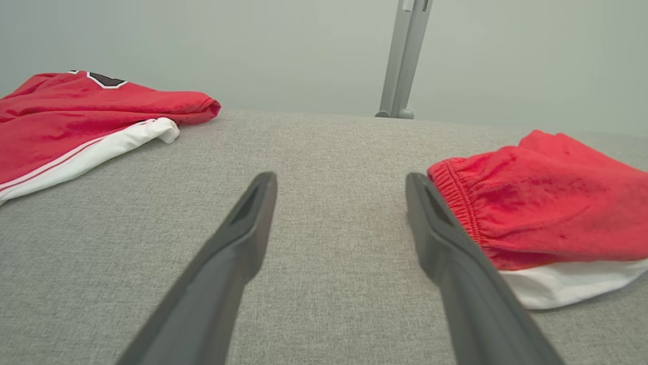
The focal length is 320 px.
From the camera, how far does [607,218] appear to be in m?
0.190

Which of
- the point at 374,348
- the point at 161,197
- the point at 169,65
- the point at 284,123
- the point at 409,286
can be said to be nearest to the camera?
the point at 374,348

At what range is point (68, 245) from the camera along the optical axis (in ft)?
0.726

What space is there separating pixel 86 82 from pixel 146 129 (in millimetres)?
134

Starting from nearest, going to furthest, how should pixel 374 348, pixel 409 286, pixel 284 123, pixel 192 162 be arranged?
pixel 374 348 < pixel 409 286 < pixel 192 162 < pixel 284 123

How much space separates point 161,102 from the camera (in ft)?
1.126

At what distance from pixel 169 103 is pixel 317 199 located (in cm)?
20.0

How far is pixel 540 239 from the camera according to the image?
0.606ft

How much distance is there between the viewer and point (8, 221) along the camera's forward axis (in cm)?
23.6

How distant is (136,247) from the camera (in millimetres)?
224

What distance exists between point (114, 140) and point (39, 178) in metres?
0.064

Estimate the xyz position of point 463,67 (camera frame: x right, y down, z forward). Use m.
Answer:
(0.324, -0.267, 0.727)

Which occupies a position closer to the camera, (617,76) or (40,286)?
(40,286)

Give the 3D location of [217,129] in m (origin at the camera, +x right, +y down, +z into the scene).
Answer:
(-0.121, -0.061, 0.369)

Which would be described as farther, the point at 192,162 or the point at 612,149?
the point at 612,149

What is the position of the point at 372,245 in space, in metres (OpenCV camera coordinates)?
(0.036, 0.046, 0.238)

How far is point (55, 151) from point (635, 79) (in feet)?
3.823

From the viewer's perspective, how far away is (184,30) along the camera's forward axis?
641 mm

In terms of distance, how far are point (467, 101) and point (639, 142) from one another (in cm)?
36.6

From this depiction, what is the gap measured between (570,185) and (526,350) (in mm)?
181

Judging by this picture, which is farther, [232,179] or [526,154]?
[232,179]

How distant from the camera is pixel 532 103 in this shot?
79.1 cm

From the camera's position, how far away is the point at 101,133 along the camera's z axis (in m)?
0.314
